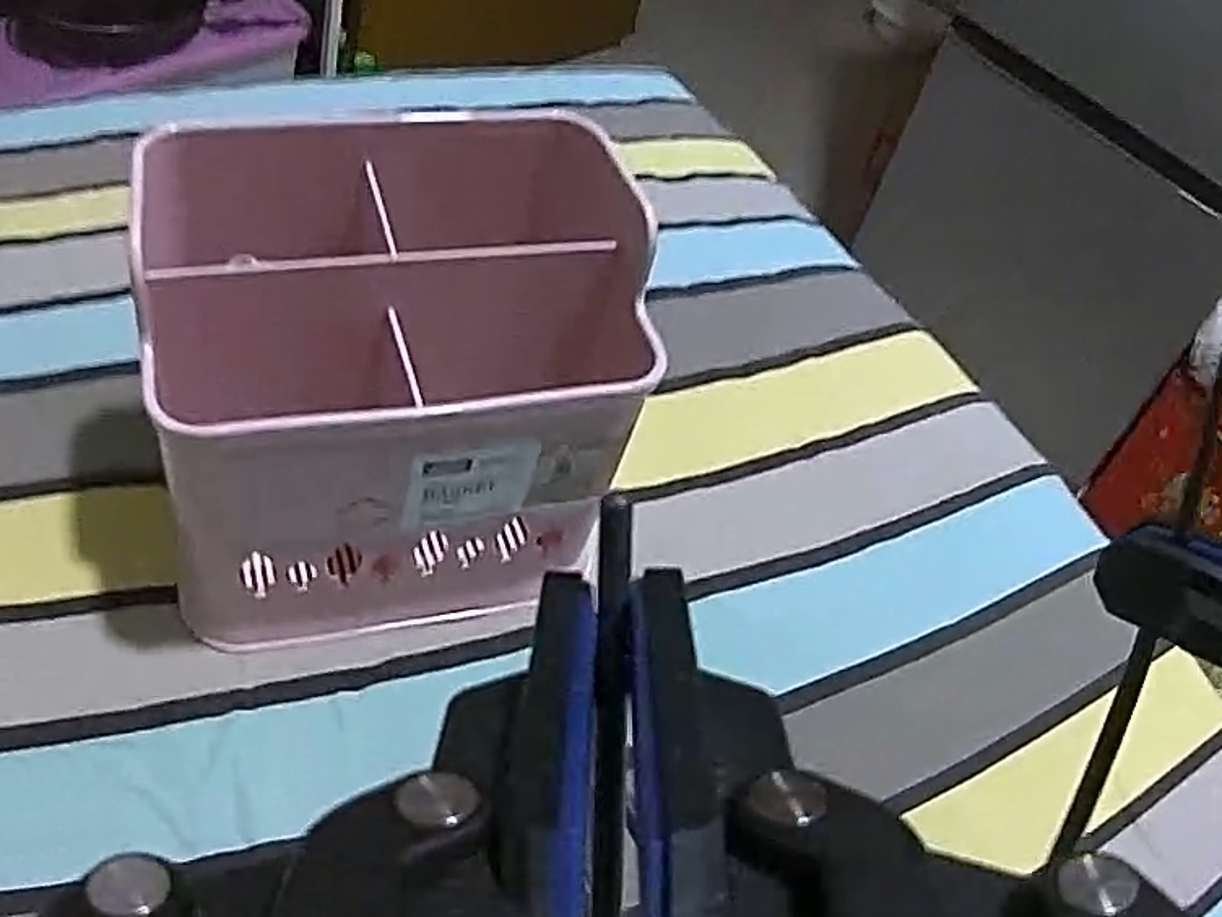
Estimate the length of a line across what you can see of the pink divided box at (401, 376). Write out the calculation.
Actual size ≈ 16.6 cm
Endpoints: (383, 121), (420, 619)
Size in the image = √((420 − 383)² + (619 − 121)²) = 499 px
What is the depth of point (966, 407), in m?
0.46
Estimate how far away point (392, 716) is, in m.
0.30
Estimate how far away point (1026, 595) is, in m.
0.39
